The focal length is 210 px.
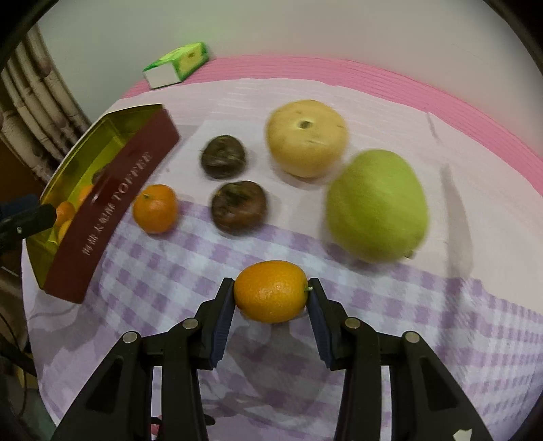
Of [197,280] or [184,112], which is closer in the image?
[197,280]

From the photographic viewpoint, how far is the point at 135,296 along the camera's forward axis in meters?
0.138

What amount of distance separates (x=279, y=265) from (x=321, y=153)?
0.080 metres

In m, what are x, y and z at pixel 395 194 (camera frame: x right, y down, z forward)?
(0.059, -0.017, 0.085)

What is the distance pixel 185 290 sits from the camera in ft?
0.451

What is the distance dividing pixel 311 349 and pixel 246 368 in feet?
0.139

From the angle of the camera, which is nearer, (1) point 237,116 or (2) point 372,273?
(2) point 372,273

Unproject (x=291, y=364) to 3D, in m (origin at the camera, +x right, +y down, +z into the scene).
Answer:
(0.013, 0.082, 0.109)

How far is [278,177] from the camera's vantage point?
17.2 centimetres

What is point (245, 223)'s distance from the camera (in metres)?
0.137

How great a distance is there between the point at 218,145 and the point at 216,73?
11.11 inches

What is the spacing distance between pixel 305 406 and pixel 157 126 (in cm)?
27.6

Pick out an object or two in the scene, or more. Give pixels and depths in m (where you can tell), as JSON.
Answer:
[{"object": "lilac checked cloth", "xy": [163, 289], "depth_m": 0.139}, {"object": "pink table", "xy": [439, 100]}]

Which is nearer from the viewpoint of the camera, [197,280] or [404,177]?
[404,177]

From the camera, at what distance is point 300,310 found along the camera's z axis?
0.343ft

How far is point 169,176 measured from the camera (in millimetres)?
188

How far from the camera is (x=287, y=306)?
99 mm

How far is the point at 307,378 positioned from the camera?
10.4 cm
